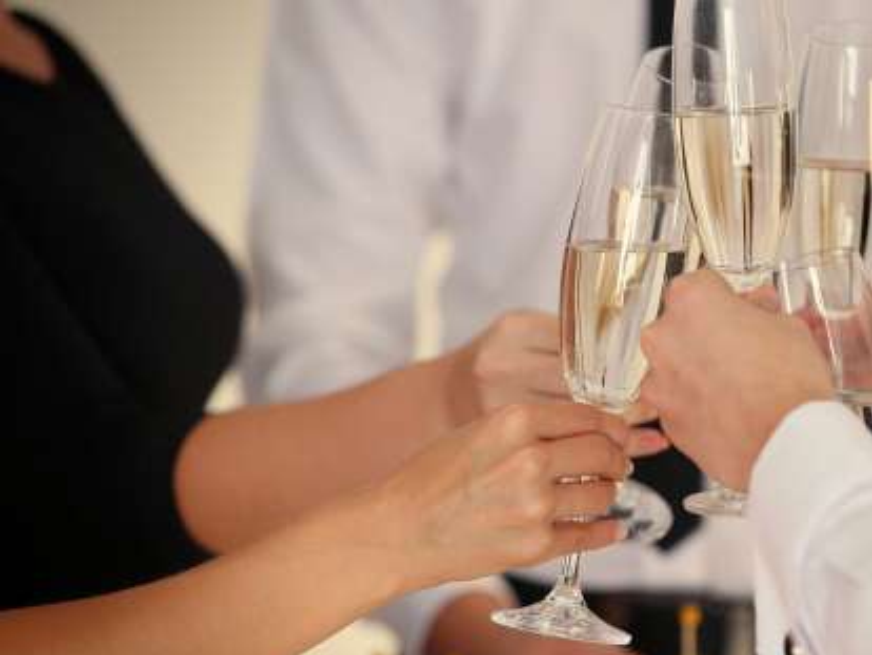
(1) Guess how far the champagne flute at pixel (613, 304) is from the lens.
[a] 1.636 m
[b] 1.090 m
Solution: [b]
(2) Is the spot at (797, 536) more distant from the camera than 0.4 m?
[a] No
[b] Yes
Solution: [b]
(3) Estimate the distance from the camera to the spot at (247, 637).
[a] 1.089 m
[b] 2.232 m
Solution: [a]
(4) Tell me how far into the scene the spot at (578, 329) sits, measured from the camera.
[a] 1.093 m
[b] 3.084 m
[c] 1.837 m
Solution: [a]
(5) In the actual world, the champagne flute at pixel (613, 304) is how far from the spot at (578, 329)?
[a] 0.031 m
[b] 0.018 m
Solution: [b]
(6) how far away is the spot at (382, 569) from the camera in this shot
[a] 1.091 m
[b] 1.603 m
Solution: [a]
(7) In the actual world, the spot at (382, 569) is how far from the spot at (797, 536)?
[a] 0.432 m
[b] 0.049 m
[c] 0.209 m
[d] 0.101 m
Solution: [c]
